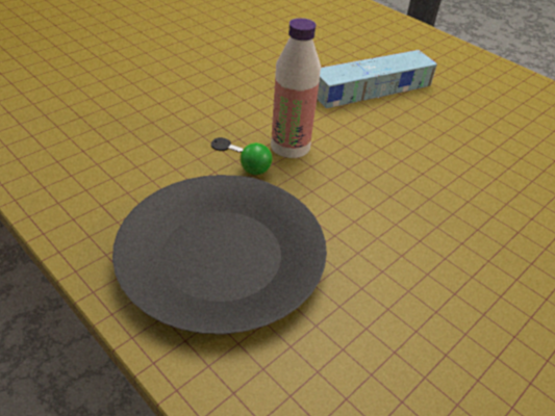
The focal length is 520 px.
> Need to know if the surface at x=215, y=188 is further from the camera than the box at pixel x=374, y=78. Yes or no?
No.
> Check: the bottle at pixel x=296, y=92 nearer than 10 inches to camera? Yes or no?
No.
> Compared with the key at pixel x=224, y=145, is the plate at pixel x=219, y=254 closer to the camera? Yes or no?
Yes.
